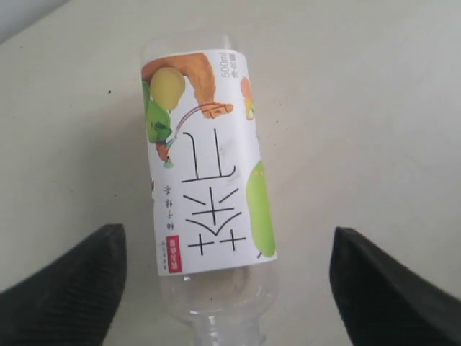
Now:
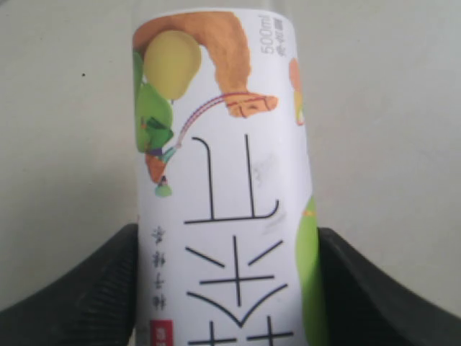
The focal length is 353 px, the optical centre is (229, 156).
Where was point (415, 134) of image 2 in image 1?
[412, 147]
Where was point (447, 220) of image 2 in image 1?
[442, 227]
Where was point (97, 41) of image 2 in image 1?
[119, 59]
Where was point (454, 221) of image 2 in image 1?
[448, 228]
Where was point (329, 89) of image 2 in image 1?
[333, 105]
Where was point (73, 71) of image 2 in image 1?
[96, 87]
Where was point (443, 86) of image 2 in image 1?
[437, 103]
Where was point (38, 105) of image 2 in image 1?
[64, 118]
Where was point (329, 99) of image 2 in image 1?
[333, 114]
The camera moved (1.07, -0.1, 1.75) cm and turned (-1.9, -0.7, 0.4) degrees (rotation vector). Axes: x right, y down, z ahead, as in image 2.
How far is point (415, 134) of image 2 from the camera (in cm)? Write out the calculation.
Same point in image 1: (412, 147)
Lens distortion: small
With the camera's turn undone = (412, 147) rotated by (1.9, 0.7, -0.4) degrees = (418, 134)
Shift in x = 418 − 415 = 3 px, too small to triangulate
Depth by eye ≈ 22.5 cm
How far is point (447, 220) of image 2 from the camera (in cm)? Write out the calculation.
Same point in image 1: (442, 227)
Lens distortion: small
With the camera's turn undone = (442, 227) rotated by (1.9, 0.7, -0.4) degrees = (447, 214)
Shift in y = 214 − 220 = -6 px, too small to triangulate
Depth by eye ≈ 21.5 cm
